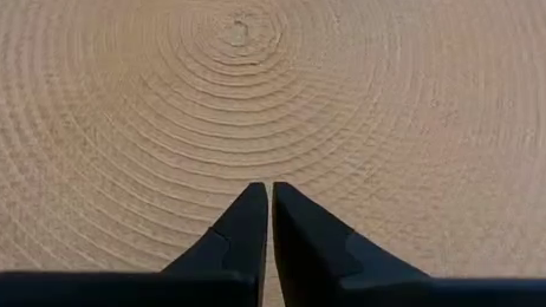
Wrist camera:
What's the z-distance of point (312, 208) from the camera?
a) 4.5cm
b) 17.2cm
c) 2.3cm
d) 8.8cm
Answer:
d
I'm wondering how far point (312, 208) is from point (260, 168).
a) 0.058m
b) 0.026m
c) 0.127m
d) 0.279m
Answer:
a
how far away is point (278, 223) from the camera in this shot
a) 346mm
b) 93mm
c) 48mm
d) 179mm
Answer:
b
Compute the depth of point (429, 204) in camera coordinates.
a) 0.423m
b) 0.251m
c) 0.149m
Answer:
c
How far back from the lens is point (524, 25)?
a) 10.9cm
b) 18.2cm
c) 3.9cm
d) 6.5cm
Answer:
b
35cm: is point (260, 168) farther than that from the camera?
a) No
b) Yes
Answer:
a
